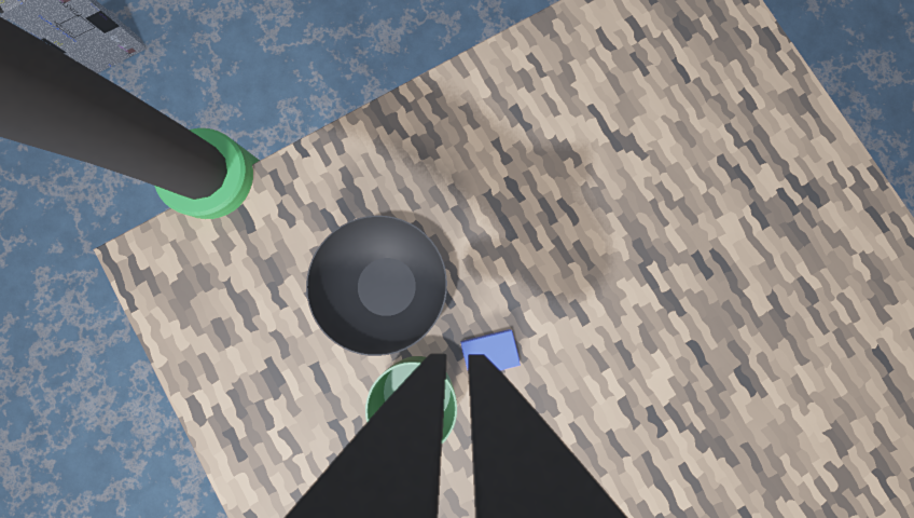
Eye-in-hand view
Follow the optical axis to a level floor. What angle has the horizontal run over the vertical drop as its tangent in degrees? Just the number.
6
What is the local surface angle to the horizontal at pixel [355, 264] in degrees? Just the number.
38
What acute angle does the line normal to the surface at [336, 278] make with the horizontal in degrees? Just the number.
42
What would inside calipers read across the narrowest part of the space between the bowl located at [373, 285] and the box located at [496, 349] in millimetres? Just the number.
38
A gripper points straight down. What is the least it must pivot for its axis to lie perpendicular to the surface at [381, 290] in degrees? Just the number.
0
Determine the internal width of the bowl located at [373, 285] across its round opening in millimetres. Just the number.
120
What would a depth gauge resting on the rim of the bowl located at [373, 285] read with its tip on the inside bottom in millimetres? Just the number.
56
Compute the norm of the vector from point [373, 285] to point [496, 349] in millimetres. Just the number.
138
